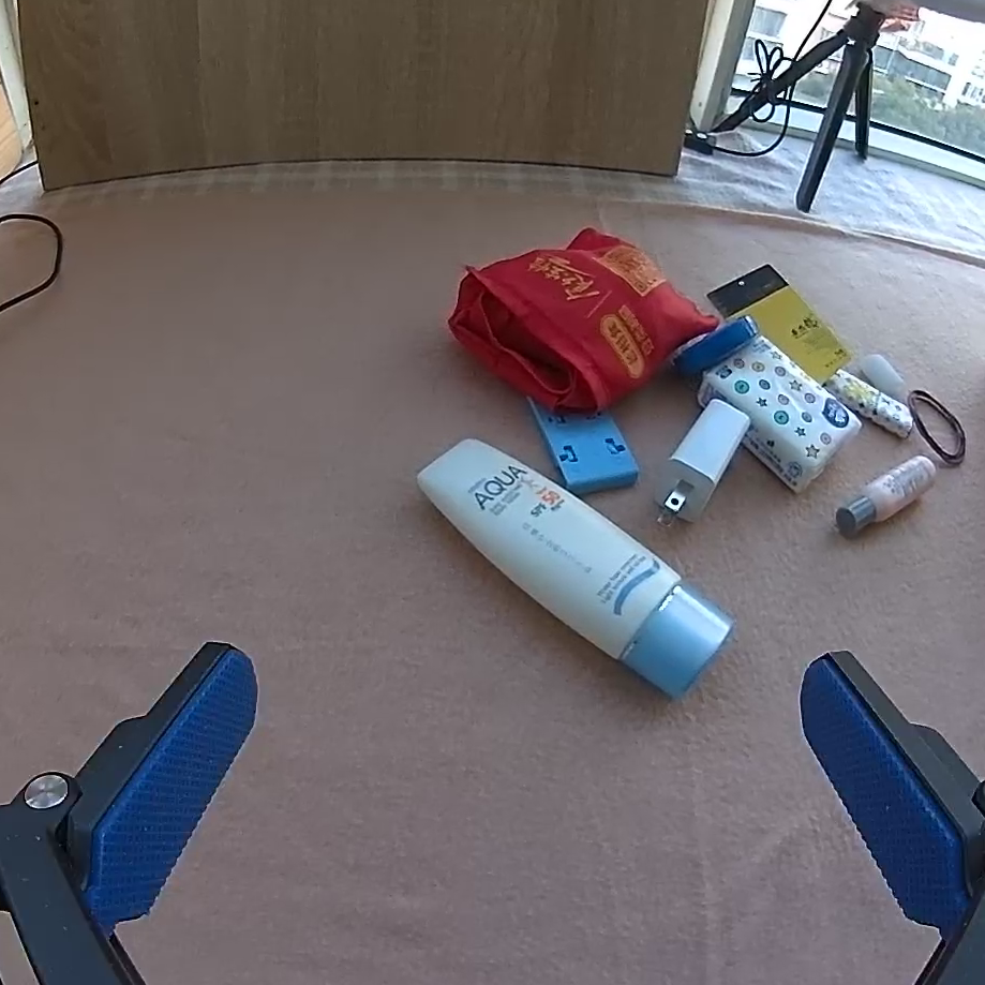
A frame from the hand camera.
If I pad the canvas so the white charger plug ends up centred, which side needs no padding, left or right?
left
If this photo were placed immediately to the left of another photo, would the white charger plug be closer to the join than to this photo's outer edge?
yes
